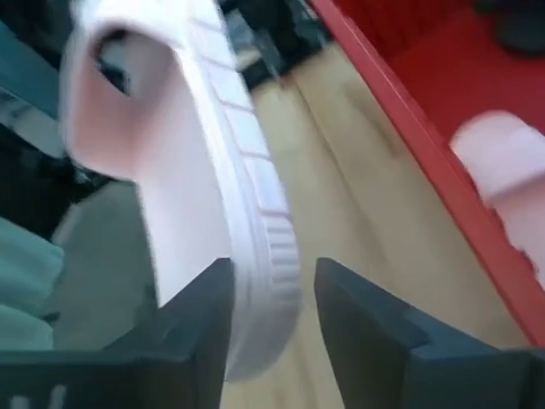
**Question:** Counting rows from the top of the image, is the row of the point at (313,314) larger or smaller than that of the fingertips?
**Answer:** larger

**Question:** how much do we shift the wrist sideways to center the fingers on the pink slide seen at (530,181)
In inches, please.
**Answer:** 10.4 to the right

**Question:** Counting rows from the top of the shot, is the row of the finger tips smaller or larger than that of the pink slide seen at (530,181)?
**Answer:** larger

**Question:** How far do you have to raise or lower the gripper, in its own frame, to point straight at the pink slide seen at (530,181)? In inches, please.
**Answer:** 1.7 down

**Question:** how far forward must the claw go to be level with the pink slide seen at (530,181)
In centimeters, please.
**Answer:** 24.0

